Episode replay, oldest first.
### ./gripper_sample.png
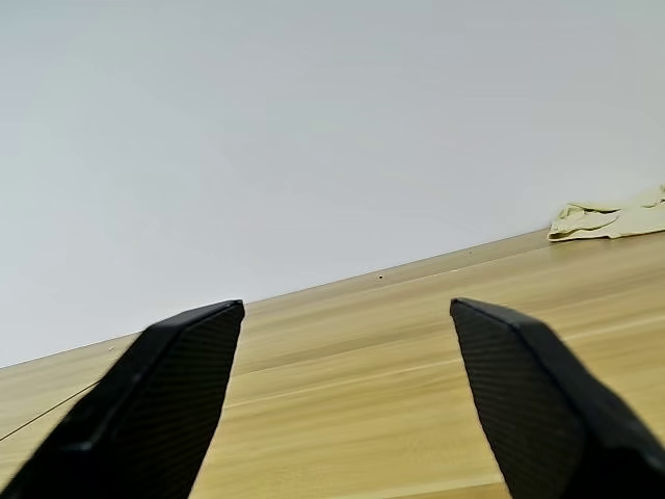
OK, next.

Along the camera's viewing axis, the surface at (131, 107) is 21.1 inches out.
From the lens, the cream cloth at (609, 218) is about 19.6 inches away.
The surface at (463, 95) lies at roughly 19.8 inches from the camera.
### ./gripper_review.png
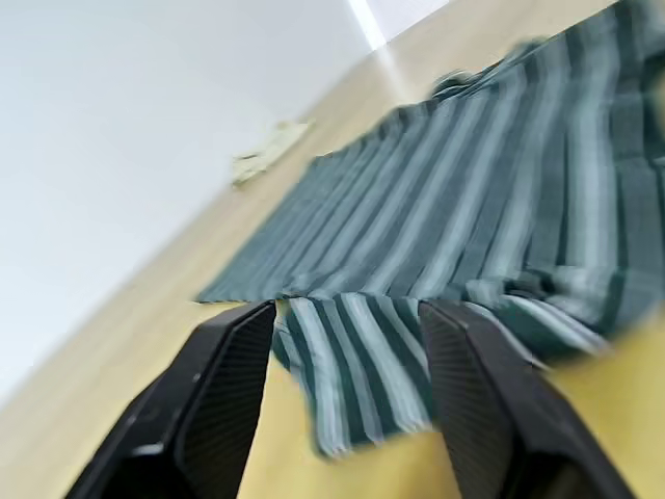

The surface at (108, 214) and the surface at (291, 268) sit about 19.3 inches from each other.
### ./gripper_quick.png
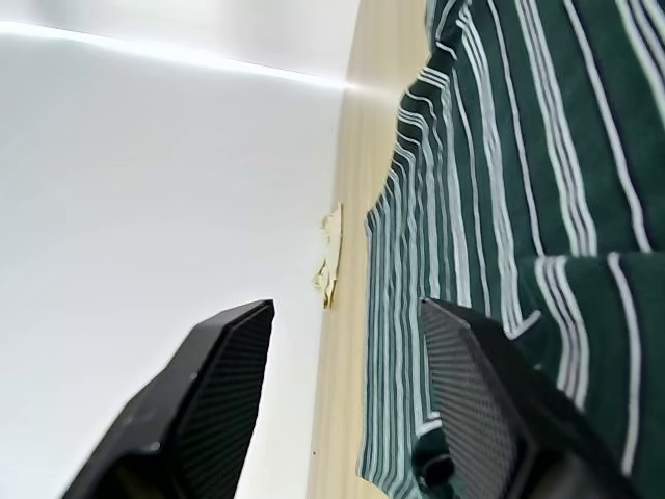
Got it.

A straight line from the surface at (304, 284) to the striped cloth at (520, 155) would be 23.5 inches long.
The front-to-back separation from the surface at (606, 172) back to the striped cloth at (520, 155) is 1.5 inches.
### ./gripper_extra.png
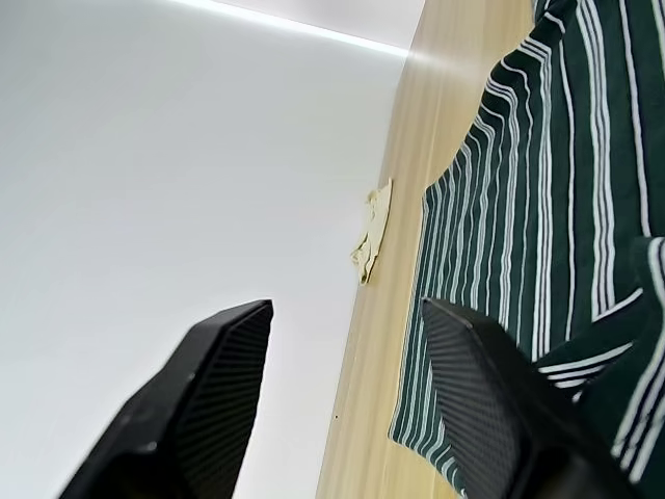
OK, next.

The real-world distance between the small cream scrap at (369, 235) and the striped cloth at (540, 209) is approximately 20.7 inches.
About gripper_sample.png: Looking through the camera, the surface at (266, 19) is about 19.6 inches away.
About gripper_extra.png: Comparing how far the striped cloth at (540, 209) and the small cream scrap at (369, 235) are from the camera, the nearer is the striped cloth.
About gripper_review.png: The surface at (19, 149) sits 19.2 inches from the camera.
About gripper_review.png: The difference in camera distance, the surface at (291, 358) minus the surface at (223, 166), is -20.0 inches.
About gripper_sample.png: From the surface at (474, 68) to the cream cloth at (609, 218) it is 12.6 inches.
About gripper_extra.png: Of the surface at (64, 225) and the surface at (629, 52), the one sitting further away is the surface at (64, 225).
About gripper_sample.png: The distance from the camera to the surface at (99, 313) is 25.1 inches.
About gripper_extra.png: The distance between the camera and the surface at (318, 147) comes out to 29.9 inches.
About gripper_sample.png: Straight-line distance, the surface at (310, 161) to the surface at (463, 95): 10.5 inches.
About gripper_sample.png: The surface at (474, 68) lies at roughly 19.4 inches from the camera.
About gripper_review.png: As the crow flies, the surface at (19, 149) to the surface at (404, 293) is 25.8 inches.
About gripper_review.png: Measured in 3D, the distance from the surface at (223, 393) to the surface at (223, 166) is 28.6 inches.
